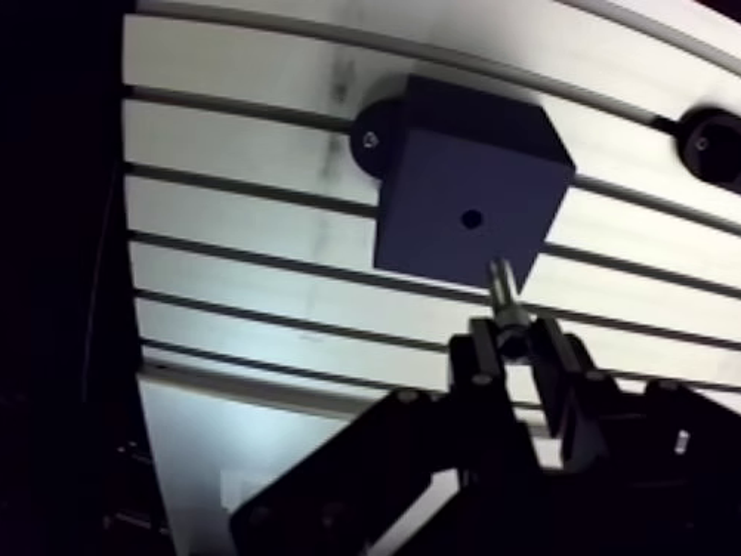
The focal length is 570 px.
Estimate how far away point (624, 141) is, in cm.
30.0
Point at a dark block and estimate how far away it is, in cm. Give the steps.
Position in the image: (476, 182)
Edge pixels: (391, 170), (555, 211)
Size in pixels = sqrt((555 - 391)^2 + (211 - 170)^2) = 169 px
Actual size ≈ 7.5 cm
Distance from the camera = focal length * actual size / size in pixels = 570 * 7.5 / 169 = 25.3 cm
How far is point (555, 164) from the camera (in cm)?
23.3
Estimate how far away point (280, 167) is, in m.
0.310
